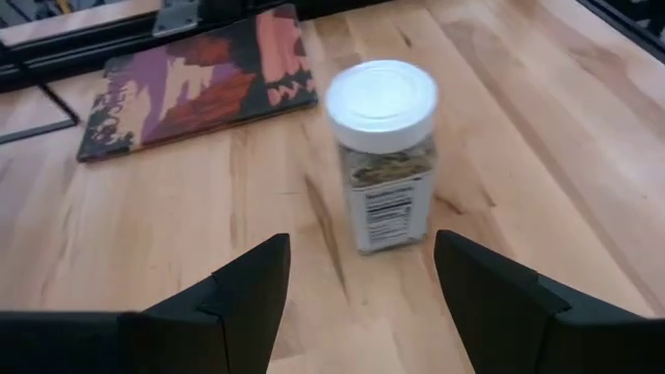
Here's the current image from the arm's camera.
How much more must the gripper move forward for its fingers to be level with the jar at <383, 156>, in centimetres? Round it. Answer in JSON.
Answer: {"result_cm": 4}
